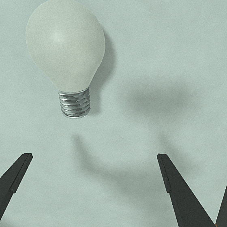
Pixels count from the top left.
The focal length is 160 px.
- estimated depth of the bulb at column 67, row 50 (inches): 3.7
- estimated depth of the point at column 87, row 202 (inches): 11.5
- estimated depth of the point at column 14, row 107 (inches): 7.0
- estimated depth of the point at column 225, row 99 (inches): 6.9
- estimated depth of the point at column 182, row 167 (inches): 9.5
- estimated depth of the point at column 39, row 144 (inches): 8.2
